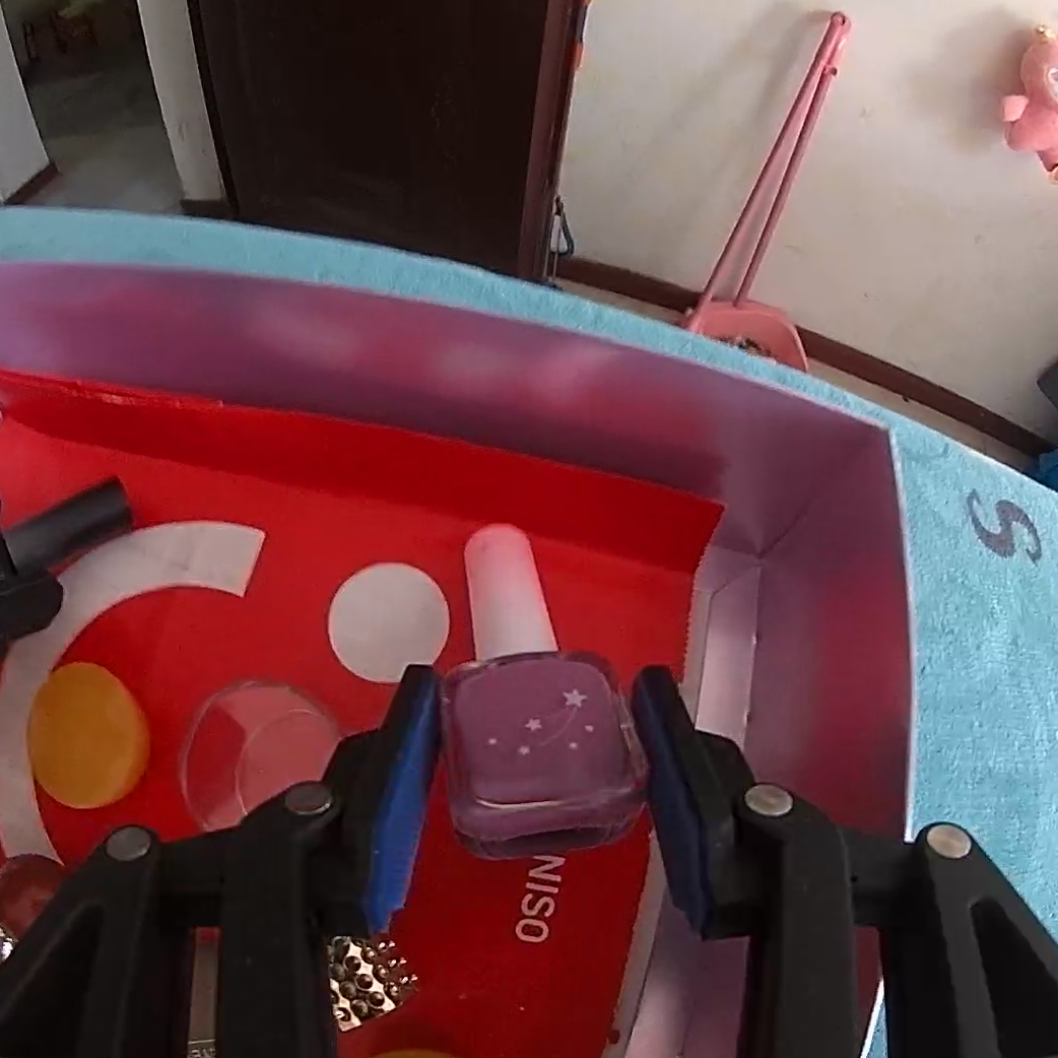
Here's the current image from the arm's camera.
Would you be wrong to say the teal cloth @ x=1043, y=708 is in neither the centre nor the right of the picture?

Yes

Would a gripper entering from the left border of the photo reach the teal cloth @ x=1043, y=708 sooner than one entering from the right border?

No

